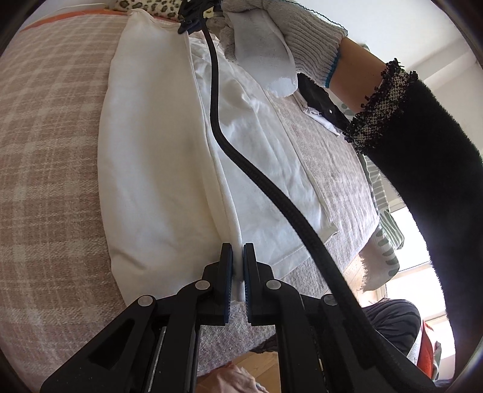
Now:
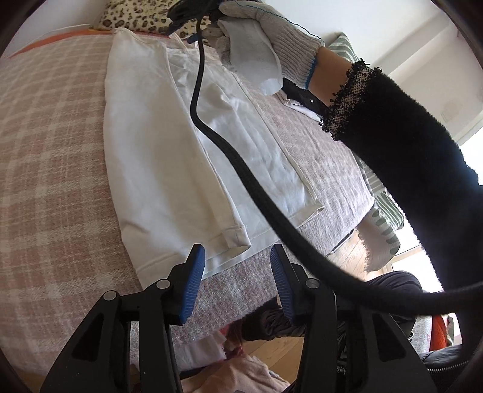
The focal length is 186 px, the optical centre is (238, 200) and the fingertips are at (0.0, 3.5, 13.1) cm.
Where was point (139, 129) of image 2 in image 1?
[143, 124]
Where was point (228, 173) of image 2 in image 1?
[244, 189]
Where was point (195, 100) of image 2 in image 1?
[215, 96]
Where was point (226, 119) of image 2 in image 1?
[247, 122]
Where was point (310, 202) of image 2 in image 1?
[326, 224]
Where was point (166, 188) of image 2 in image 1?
[168, 204]
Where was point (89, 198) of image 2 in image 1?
[73, 208]
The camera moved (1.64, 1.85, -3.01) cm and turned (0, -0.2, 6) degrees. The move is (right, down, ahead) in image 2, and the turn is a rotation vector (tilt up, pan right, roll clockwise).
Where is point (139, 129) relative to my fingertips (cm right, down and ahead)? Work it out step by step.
Same point in image 1: (143, 124)
Lens distortion: too large to triangulate
Estimated depth ≈ 16.1 cm
Right of the camera ≈ -10.0 cm
Down from the camera ≈ -7.3 cm
Offset = (right, down, depth) - fingertips = (-10.0, -7.3, 16.1) - (0.0, 3.5, 13.1) = (-10.0, -10.8, 3.0) cm
Between the fingers? no
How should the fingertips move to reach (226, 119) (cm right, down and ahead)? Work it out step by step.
Same point in image 1: (247, 122)
Lens distortion: small
With the camera's turn undone = (247, 122) rotated by (0, 0.2, -6) degrees = (239, 121)
Shift in x = 239 - 226 = 13 px
Pixels from centre = 239 - 238 = 1 px
Depth = (focal length · move right - pixels from centre · move ahead) / shift = (186 · 1.64 - 1 · (-3.01)) / 13 = (305.04 - (-3.01)) / 13 = 308.05 / 13 = 23.7 cm
Right of the camera ≈ -1.6 cm
Down from the camera ≈ -11.0 cm
Offset = (right, down, depth) - fingertips = (-1.6, -11.0, 23.7) - (0.0, 3.5, 13.1) = (-1.6, -14.5, 10.6) cm
Between the fingers? no
